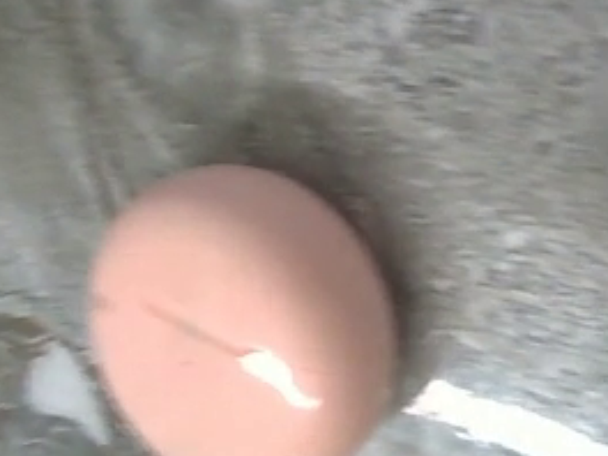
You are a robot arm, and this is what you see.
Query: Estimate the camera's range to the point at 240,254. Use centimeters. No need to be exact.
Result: 12 centimeters.
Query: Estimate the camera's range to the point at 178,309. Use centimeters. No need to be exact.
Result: 13 centimeters.
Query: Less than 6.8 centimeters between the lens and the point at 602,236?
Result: No.
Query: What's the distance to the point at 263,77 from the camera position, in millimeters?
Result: 137 millimeters.
